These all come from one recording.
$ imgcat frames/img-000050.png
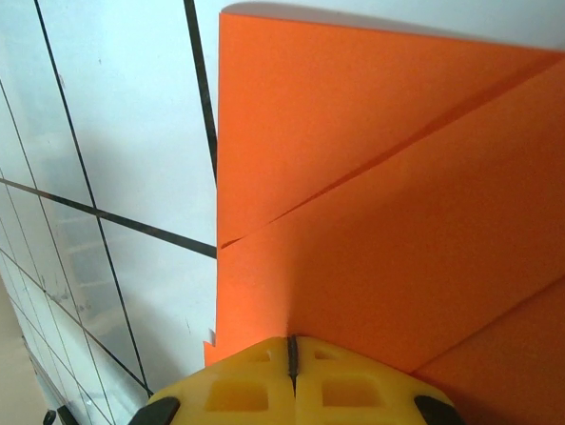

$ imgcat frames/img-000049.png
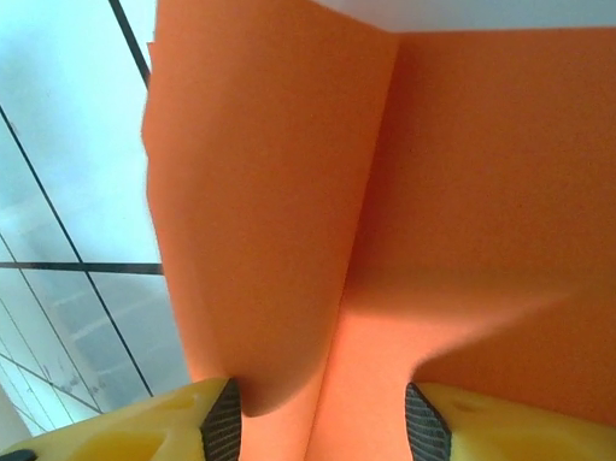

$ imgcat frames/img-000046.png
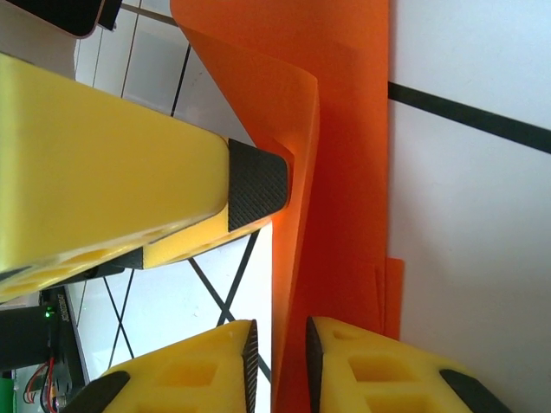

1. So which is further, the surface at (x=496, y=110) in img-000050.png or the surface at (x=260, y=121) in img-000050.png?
surface at (x=260, y=121) in img-000050.png
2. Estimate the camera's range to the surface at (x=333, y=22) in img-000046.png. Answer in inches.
3.9
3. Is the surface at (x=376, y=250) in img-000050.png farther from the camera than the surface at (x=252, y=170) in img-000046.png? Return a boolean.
False
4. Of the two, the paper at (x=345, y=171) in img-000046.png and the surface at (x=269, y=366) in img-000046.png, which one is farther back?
surface at (x=269, y=366) in img-000046.png
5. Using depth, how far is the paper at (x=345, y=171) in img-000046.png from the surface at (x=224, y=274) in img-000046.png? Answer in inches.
2.9
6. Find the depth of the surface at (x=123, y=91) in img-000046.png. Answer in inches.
10.4
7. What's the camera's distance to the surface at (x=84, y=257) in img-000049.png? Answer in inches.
7.2
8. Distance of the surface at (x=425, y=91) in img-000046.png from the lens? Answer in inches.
3.2
